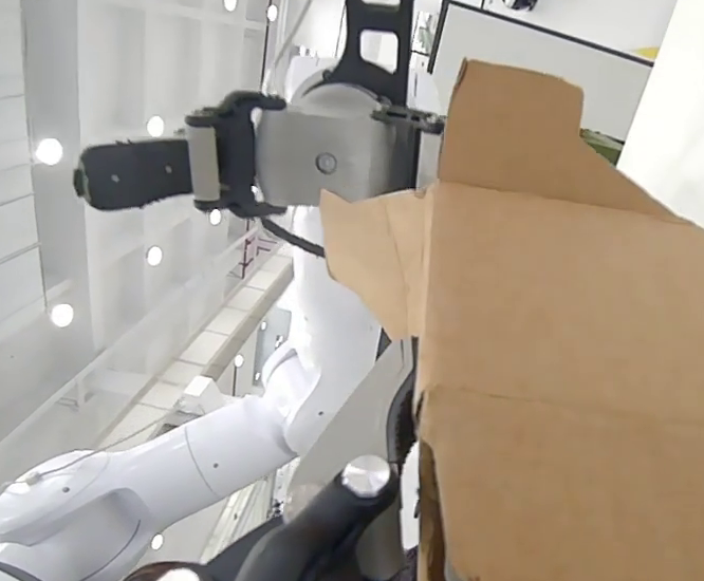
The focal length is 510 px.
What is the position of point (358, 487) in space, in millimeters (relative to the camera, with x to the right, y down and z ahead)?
(0, 33, 84)

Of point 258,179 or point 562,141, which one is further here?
point 258,179

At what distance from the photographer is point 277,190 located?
22.2cm

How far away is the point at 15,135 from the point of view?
4.722m

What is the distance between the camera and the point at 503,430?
6.8 centimetres

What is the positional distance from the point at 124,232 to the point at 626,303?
6291mm

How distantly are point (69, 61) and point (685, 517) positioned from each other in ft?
18.733

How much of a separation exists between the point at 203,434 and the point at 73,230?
211.87 inches

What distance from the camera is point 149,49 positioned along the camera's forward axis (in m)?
5.587

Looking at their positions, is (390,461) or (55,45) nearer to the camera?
(390,461)

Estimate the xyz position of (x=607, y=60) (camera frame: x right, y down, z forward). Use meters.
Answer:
(0.680, -0.639, 1.292)

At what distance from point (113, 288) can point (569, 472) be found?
638.4 cm

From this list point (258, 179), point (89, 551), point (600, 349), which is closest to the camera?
point (600, 349)

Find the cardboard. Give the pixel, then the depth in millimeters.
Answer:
(629, 433), 67 millimeters

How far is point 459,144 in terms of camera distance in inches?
5.28

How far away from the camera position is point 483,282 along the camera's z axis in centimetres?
9.6

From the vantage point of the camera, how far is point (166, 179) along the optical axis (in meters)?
0.187

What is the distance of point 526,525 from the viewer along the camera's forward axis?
0.188 feet
